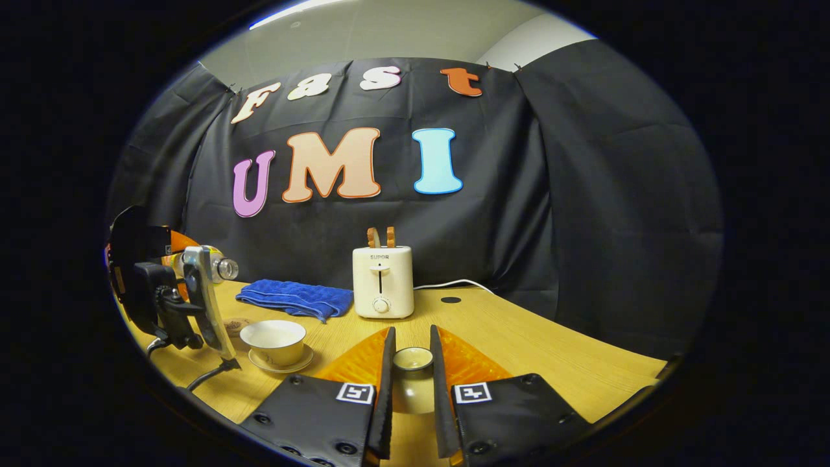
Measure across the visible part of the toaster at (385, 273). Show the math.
Real size ≈ 12.9 cm
Edges: (352, 275), (412, 272)
Size in the image = √((412 − 352)² + (275 − 272)²) = 60 px
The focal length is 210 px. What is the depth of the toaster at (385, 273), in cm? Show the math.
Depth = focal length × real size / size in the image = 210 × 12.9 / 60 = 45.1 cm
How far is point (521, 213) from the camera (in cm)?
65.7
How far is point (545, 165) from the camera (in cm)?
64.3
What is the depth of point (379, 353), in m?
0.10
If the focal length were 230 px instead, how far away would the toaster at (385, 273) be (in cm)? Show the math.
Depth = focal length × real size / size in the image = 230 × 12.9 / 60 = 49.5 cm
